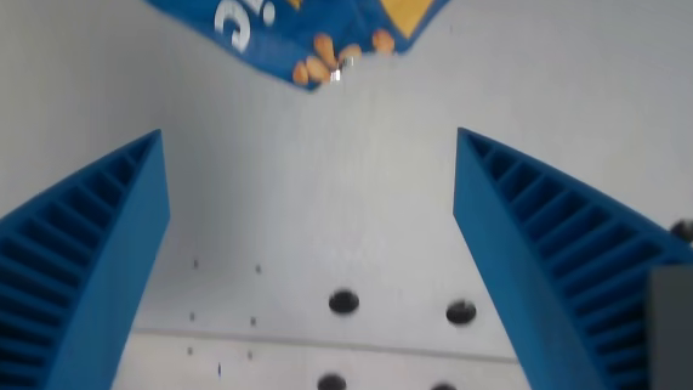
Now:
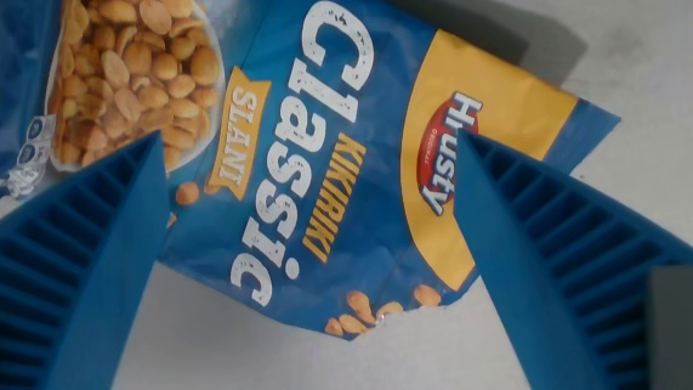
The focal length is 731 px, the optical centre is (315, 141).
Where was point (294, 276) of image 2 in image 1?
[270, 21]
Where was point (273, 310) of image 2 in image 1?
[249, 53]
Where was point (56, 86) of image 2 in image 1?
out of view
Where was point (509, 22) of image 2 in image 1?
out of view
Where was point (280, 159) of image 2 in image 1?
out of view
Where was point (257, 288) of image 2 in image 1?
[237, 30]
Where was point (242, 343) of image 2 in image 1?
[218, 101]
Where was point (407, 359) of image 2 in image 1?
[361, 130]
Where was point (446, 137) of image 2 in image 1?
out of view
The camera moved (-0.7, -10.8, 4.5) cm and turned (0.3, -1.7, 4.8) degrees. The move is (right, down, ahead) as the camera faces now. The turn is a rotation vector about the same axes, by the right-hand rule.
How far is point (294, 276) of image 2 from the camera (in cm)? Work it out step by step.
Same point in image 1: (270, 21)
Lens distortion: small
Corrected for the turn = (270, 21) rotated by (-0.3, 1.7, -4.8) degrees = (282, 28)
Shift in y = 28 - 276 = -248 px
Pixels from centre = 28 - 141 = -113 px
Depth = (focal length * move down - pixels from centre * move ahead) / shift = (731 * (-10.8) - (-113) * 4.5) / (-248) = (-7894.8 - (-508.5)) / (-248) = -7386.3 / (-248) = 29.8 cm
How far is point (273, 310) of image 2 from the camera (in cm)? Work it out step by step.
Same point in image 1: (249, 53)
Lens distortion: small
Corrected for the turn = (249, 53) rotated by (-0.3, 1.7, -4.8) degrees = (264, 62)
Shift in y = 62 - 310 = -248 px
Pixels from centre = 62 - 141 = -79 px
Depth = (focal length * move down - pixels from centre * move ahead) / shift = (731 * (-10.8) - (-79) * 4.5) / (-248) = (-7894.8 - (-355.5)) / (-248) = -7539.3 / (-248) = 30.4 cm
